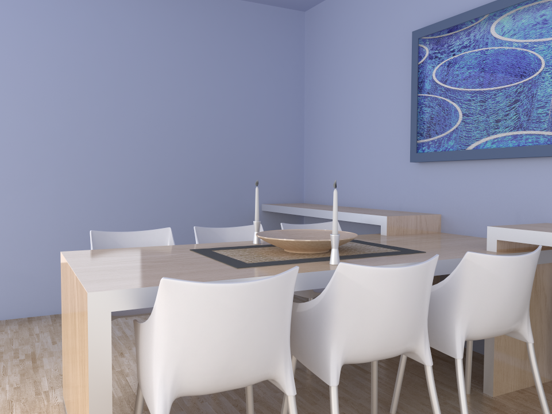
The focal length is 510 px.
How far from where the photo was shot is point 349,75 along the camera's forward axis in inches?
169

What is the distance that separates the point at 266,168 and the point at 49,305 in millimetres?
2184

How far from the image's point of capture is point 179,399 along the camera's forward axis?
8.11 feet

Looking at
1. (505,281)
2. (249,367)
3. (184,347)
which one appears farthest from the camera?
(505,281)

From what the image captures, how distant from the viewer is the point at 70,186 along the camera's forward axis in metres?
4.04

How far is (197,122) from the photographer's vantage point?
449 cm

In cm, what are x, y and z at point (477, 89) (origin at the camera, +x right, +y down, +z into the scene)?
(120, -70, 302)

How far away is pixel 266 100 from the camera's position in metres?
4.78

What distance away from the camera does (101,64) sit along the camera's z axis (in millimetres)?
4101

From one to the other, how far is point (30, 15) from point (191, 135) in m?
1.51

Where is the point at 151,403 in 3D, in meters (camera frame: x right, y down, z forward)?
(-0.37, 0.58, 1.50)

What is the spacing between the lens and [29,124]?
153 inches

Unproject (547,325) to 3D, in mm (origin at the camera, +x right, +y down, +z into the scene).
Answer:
(1431, 626, 2671)

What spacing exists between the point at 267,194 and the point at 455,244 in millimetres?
2363

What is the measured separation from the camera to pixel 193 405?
2413 mm

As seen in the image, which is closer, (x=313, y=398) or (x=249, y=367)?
(x=249, y=367)

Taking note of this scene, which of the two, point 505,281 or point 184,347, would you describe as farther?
point 505,281

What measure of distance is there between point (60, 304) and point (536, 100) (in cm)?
363

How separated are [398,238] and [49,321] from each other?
8.69ft

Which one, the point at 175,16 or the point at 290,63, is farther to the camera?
the point at 290,63

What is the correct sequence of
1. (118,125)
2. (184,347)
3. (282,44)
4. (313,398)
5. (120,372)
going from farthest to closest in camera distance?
(282,44) → (118,125) → (120,372) → (313,398) → (184,347)

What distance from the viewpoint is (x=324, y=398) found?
2490 mm

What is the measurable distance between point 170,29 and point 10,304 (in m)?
2.55
